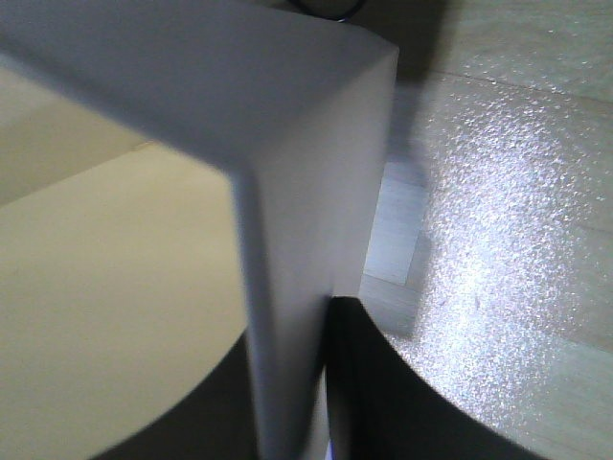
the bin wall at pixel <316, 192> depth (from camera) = 3.0 inches
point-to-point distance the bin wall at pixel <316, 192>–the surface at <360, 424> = 1.4 inches
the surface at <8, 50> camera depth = 2.4 inches
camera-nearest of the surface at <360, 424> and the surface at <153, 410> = the surface at <360, 424>
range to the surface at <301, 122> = 2.5 inches
